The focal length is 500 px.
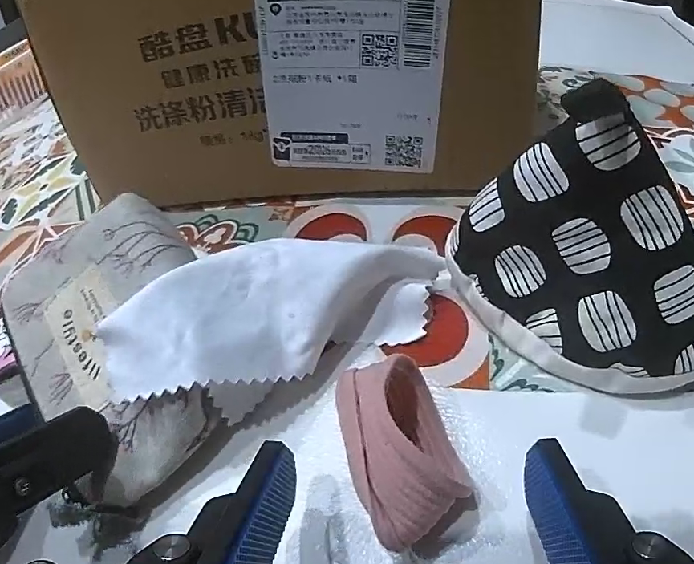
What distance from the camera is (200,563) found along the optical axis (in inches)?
2.85

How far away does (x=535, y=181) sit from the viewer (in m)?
0.133

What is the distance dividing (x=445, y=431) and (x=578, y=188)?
8.2 centimetres

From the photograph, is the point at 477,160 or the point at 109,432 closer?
the point at 109,432

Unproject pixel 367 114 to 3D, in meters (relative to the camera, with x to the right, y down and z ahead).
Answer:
(0.007, -0.070, 0.199)

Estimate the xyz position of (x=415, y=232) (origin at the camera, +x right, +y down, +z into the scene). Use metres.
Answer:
(0.029, -0.021, 0.211)

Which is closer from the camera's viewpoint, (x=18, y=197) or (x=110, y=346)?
(x=110, y=346)

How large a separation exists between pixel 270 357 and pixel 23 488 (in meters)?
0.084

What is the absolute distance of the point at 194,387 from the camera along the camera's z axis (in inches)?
5.55

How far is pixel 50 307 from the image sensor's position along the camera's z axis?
0.153m

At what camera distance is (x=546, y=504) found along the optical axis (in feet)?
0.306

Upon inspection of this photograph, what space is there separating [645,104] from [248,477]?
12.95 inches

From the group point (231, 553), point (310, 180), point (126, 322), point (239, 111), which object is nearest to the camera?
point (231, 553)

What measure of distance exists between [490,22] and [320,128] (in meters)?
0.084

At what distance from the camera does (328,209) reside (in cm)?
23.1

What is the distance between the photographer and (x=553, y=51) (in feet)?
1.169

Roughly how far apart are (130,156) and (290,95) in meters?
0.093

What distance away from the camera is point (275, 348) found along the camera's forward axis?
151 millimetres

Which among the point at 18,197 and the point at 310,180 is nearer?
the point at 310,180

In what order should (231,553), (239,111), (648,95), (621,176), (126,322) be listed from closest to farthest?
(231,553)
(621,176)
(126,322)
(239,111)
(648,95)

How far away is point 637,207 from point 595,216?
13mm

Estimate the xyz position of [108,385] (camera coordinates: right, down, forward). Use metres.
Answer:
(-0.070, 0.028, 0.130)

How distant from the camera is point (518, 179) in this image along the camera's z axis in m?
0.138
